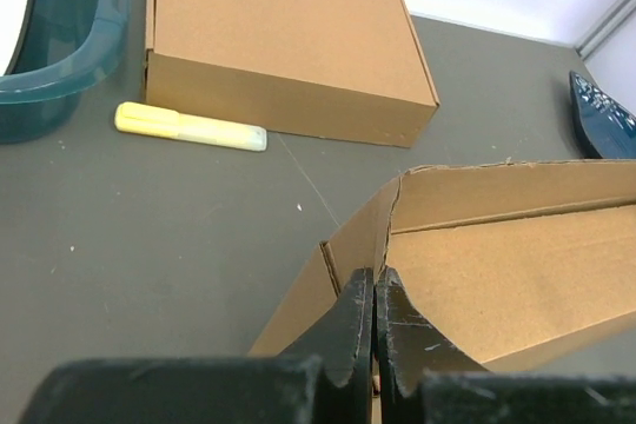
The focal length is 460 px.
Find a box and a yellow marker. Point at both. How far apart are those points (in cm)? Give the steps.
Box: pixel (266, 38), depth ≈ 39.3 cm
Yellow marker: pixel (136, 119), depth ≈ 35.4 cm
Difference in the image plane ≈ 12.1 cm
Depth difference = 39.3 − 35.4 = 3.9 cm
Straight-line distance = √(difference in the image plane² + depth difference²) = √(12.1² + 3.9²) = 12.7 cm
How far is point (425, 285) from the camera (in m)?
0.197
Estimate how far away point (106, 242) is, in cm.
31.5
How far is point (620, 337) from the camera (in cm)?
48.8
